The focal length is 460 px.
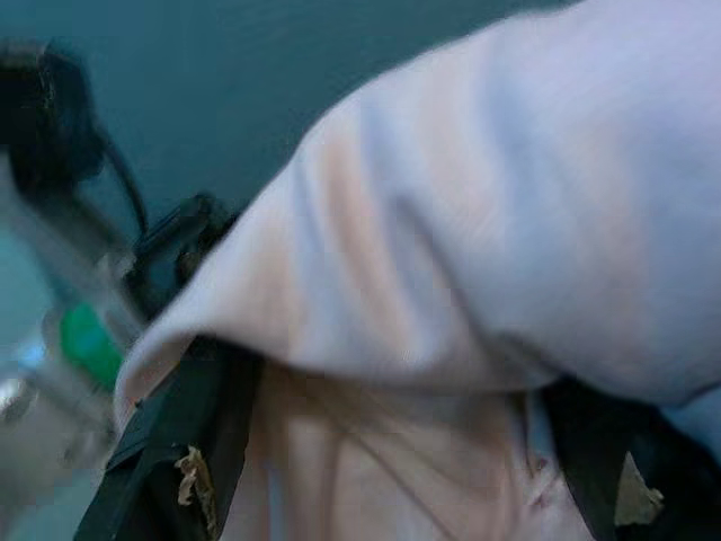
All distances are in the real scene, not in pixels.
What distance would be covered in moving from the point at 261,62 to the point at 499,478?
0.266m

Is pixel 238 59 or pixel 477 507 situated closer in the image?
pixel 477 507

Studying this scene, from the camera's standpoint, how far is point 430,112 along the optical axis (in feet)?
0.213

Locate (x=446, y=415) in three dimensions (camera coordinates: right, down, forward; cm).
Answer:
(1.8, 3.1, 9.4)

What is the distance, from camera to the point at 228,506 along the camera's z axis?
72 mm

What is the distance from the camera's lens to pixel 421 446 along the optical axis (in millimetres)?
95

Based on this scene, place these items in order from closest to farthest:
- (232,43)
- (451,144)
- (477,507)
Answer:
(451,144), (477,507), (232,43)

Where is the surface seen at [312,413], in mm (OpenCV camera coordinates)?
(-10, 31, 95)

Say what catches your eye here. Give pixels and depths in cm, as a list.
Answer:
- cloth (450, 258): 5.9 cm

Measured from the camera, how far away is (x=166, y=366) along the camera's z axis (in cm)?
7.7

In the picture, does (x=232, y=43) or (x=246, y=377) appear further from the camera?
(x=232, y=43)

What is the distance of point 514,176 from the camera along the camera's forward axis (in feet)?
0.186

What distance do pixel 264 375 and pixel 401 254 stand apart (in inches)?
1.77

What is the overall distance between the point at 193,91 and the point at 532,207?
0.258 m

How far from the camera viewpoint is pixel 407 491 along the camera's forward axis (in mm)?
96

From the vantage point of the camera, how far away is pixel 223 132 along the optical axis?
0.888 feet

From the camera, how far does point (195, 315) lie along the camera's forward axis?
0.073 meters

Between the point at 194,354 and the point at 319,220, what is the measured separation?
30 millimetres
